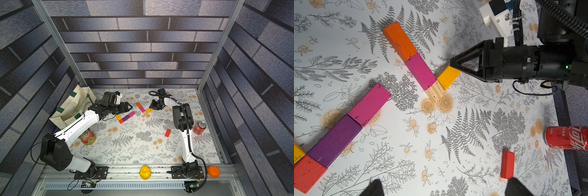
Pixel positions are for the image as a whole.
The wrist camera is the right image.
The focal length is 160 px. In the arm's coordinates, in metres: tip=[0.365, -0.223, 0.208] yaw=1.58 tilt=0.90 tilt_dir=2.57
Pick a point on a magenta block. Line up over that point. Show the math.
Magenta block: at (420, 72)
Spot straight below the gripper: (372, 156)
Gap right in the picture ≈ 0.065 m
Gap up in the picture ≈ 0.132 m
Picture right, in the arm's axes = (cos(yaw), sin(yaw)) = (cos(1.58), sin(1.58)) = (-0.009, 1.000)
Picture up, in the arm's axes = (-sin(yaw), cos(yaw)) = (-1.000, -0.009)
Move = gap right · picture right + gap up · picture up = 0.065 · (-0.009, 1.000) + 0.132 · (-1.000, -0.009) = (-0.133, 0.064) m
New position = tip + move = (0.365, -0.223) + (-0.133, 0.064) = (0.232, -0.159) m
Length of the move = √((-0.133)² + 0.064²) = 0.148 m
Lined up to begin with (within 0.02 m)? 0.148 ≥ 0.02, so no
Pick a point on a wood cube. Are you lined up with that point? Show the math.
Wood cube: at (434, 94)
Spot straight below the gripper: (372, 156)
Gap right in the picture ≈ 0.097 m
Gap up in the picture ≈ 0.099 m
Picture right, in the arm's axes = (cos(yaw), sin(yaw)) = (cos(1.58), sin(1.58)) = (-0.009, 1.000)
Picture up, in the arm's axes = (-sin(yaw), cos(yaw)) = (-1.000, -0.009)
Move = gap right · picture right + gap up · picture up = 0.097 · (-0.009, 1.000) + 0.099 · (-1.000, -0.009) = (-0.100, 0.096) m
New position = tip + move = (0.365, -0.223) + (-0.100, 0.096) = (0.265, -0.127) m
Length of the move = √((-0.100)² + 0.096²) = 0.139 m
Lined up (within 0.02 m)? 0.139 ≥ 0.02, so no
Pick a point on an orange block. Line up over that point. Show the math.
Orange block: at (401, 41)
Spot straight below the gripper: (372, 156)
Gap right in the picture ≈ 0.025 m
Gap up in the picture ≈ 0.177 m
Picture right, in the arm's axes = (cos(yaw), sin(yaw)) = (cos(1.58), sin(1.58)) = (-0.009, 1.000)
Picture up, in the arm's axes = (-sin(yaw), cos(yaw)) = (-1.000, -0.009)
Move = gap right · picture right + gap up · picture up = 0.025 · (-0.009, 1.000) + 0.177 · (-1.000, -0.009) = (-0.177, 0.023) m
New position = tip + move = (0.365, -0.223) + (-0.177, 0.023) = (0.188, -0.200) m
Length of the move = √((-0.177)² + 0.023²) = 0.178 m
Lined up to begin with (within 0.02 m)? 0.178 ≥ 0.02, so no
